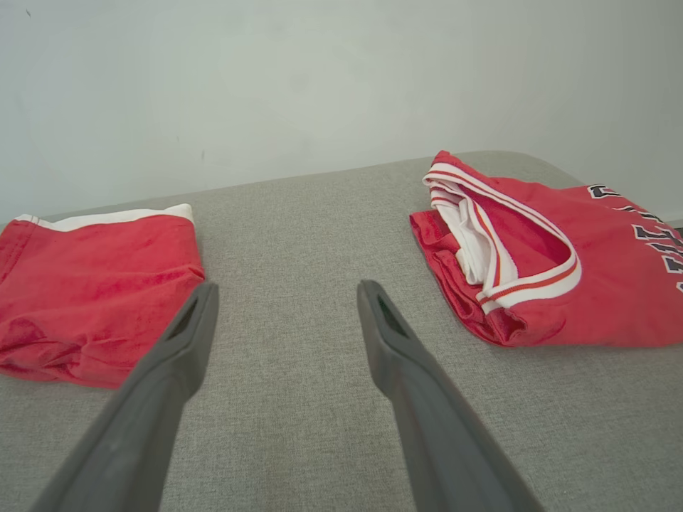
Determine whether point [463, 330] is positioned at a distance of less than 20 inches from the camera.
Yep.

Point [106, 231]: more than 20 inches from the lens or not?
Nope.

Depth comparison between point [613, 299] and point [352, 104]: which is farther?
point [352, 104]

If I'm looking through this camera, how far away is point [237, 428]? Report lengths in inches. No need to be exact. Leave out the unit.
7

Please report the distance between the lens and point [112, 192]. Report lengths in inches. No need to be exact. Leave out the unit.
24

Estimate how far from the lens point [51, 258] is. Report lengths in inches. No need to be exact. Leave out the unit.
10

